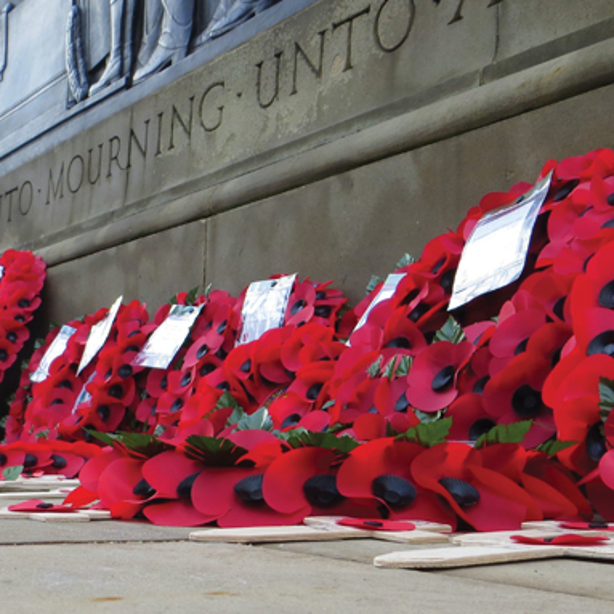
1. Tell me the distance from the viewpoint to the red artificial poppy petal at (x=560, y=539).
Looking through the camera, the red artificial poppy petal at (x=560, y=539) is about 622mm away.
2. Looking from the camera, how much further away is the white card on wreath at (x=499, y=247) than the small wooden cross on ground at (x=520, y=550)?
The distance from the camera to the white card on wreath at (x=499, y=247) exceeds that to the small wooden cross on ground at (x=520, y=550) by 382mm.
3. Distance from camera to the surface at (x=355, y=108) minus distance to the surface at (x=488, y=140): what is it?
Depth-wise, the surface at (x=355, y=108) exceeds the surface at (x=488, y=140) by 198mm.
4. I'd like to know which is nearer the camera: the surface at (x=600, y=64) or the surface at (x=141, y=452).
Comparing the surface at (x=600, y=64) with the surface at (x=141, y=452), the nearer to the camera is the surface at (x=141, y=452).
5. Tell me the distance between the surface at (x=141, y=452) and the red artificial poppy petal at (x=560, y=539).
In the real scene, the surface at (x=141, y=452) and the red artificial poppy petal at (x=560, y=539) are separated by 292mm, point to point.
